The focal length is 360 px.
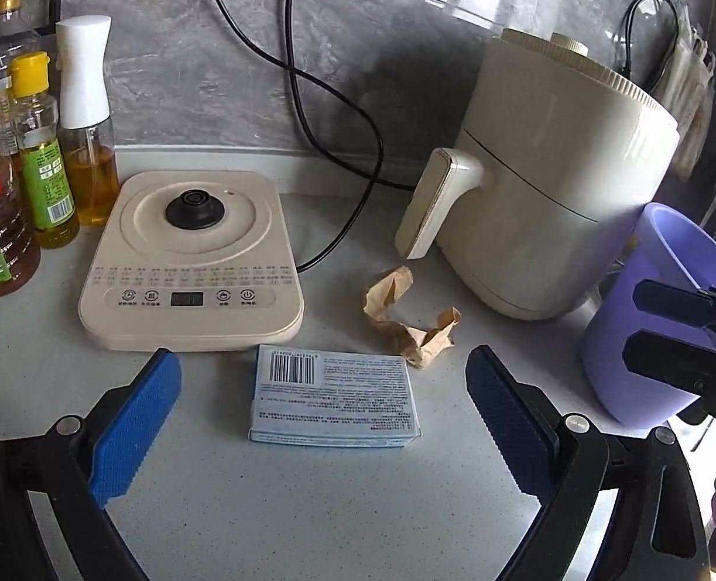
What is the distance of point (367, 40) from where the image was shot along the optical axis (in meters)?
0.316

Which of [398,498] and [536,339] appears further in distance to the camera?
[536,339]

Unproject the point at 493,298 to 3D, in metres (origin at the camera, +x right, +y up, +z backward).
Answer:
(0.133, -0.010, -0.335)

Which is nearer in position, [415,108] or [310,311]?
[310,311]

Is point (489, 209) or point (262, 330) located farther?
point (489, 209)

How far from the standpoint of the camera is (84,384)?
190 mm

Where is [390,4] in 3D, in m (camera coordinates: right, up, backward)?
(0.044, 0.297, -0.290)

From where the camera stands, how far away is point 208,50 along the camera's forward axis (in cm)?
27.7

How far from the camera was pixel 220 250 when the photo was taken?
0.279 metres

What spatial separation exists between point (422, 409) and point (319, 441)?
0.283ft

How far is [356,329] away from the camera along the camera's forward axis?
0.973 feet

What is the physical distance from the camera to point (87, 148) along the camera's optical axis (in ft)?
0.799

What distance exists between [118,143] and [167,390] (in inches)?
14.01

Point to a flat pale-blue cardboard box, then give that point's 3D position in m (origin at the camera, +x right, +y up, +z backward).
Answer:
[334,395], at (-0.014, -0.067, -0.223)

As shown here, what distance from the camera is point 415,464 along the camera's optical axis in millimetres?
224

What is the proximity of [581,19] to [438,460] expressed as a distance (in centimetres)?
57.6

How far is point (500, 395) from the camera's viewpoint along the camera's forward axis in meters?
0.093

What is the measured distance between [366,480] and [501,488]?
10.2 cm
